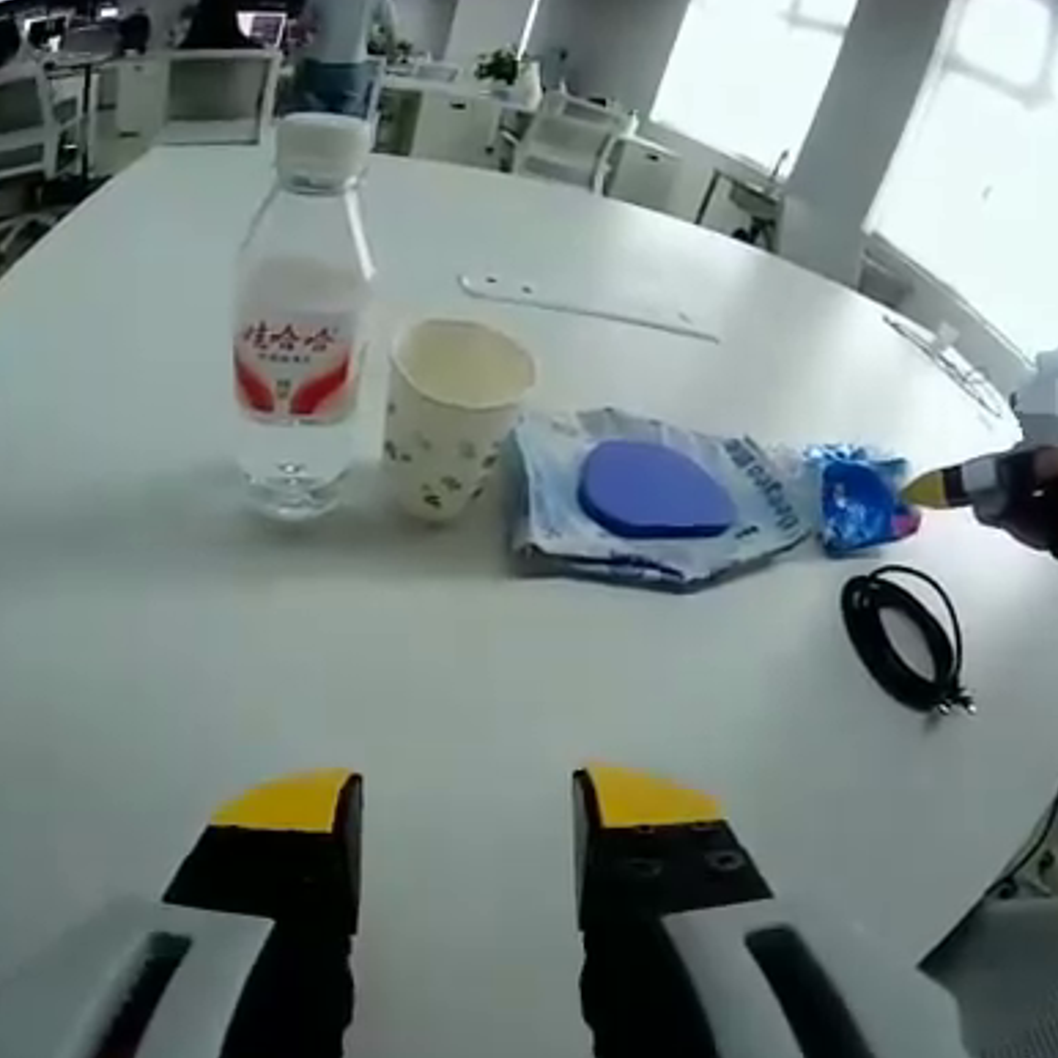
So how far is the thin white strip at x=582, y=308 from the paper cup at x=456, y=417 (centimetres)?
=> 35.4 centimetres
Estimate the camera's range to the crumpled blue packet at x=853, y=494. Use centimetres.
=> 34.4 centimetres
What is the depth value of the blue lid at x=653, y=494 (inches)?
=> 12.7 inches
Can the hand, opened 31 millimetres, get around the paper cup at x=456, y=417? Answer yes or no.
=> no
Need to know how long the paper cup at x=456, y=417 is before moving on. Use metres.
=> 0.095 metres
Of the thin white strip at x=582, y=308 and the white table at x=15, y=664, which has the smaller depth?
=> the white table
